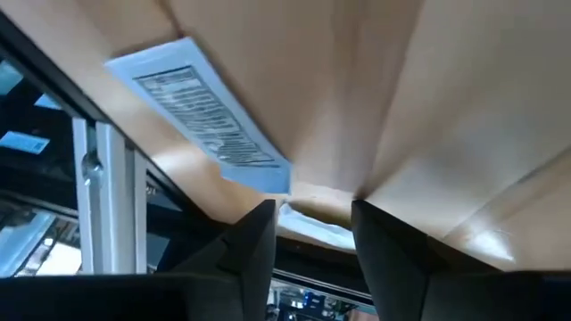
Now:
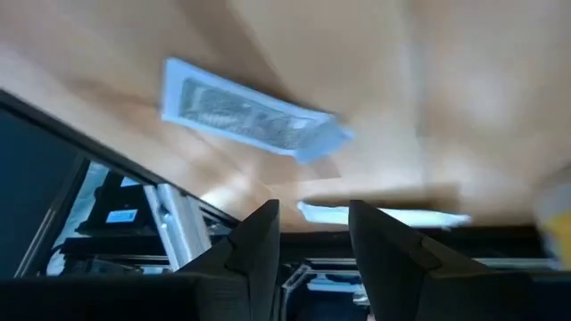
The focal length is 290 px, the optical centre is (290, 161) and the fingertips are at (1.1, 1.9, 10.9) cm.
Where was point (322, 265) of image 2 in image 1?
[279, 275]
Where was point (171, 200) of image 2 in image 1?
[109, 149]
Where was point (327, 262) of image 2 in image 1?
[282, 274]
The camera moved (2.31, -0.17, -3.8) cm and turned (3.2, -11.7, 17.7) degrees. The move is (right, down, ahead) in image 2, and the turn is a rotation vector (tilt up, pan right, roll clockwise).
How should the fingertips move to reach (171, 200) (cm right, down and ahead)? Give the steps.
In image 1: (109, 149)
Lens distortion: small
Without the rotation = (109, 149) rotated by (-3.2, 11.7, -17.7) degrees = (188, 207)
Parallax in x = 188 - 171 = 17 px
Pixels from centre = 188 - 290 = -102 px
Depth = (focal length · move right - pixels from centre · move ahead) / parallax = (290 · 2.31 - (-102) · (-3.8)) / 17 = (669.9 - 387.6) / 17 = 282.3 / 17 = 16.6 cm
Right of the camera = (x - centre x) · depth / focal length = (171 - 290) · 16.6 / 290 = -6.8 cm
Down from the camera = (y - centre y) · depth / focal length = (200 - 161) · 16.6 / 290 = 2.2 cm
From the fingertips = (right, down, depth) - fingertips = (-6.8, 2.2, 16.6) - (1.1, 1.9, 10.9) = (-7.9, 0.3, 5.7) cm
Between the fingers? no
